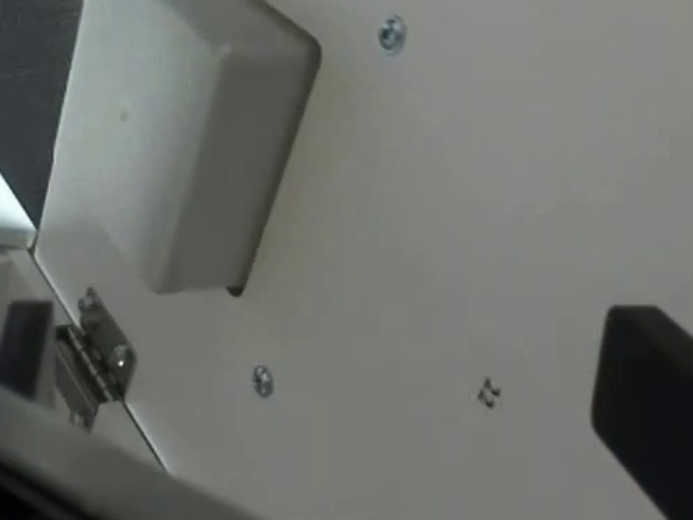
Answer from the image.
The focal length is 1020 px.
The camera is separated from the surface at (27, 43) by 158.3 centimetres.
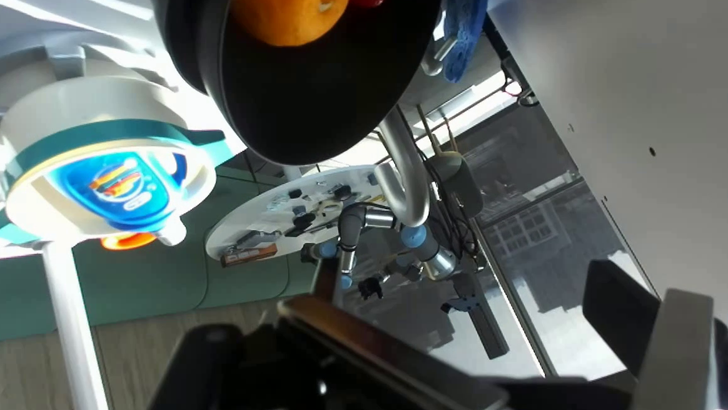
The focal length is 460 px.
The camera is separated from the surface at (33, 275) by 200.8 centimetres.
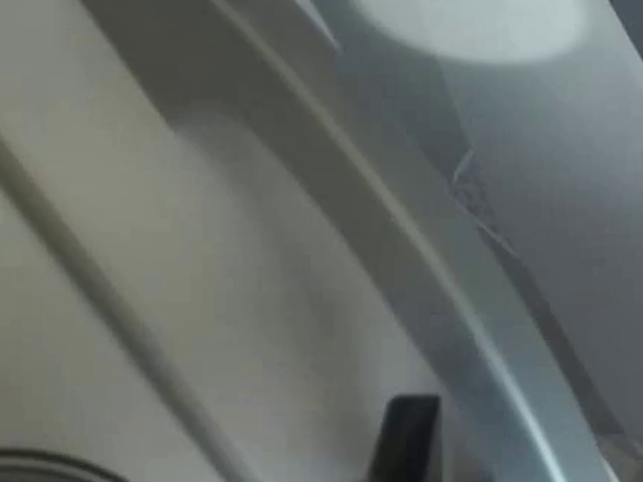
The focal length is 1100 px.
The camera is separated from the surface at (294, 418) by 16.1 centimetres.
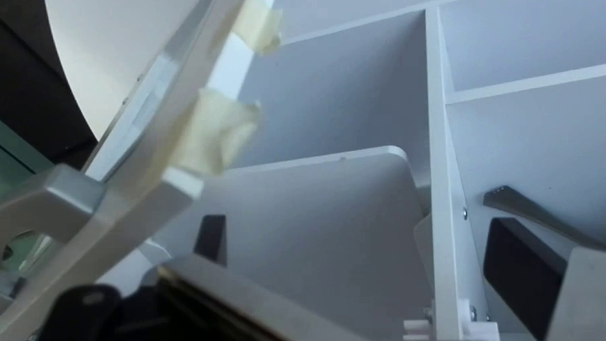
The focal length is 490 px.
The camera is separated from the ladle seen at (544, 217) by 33.0 centimetres.
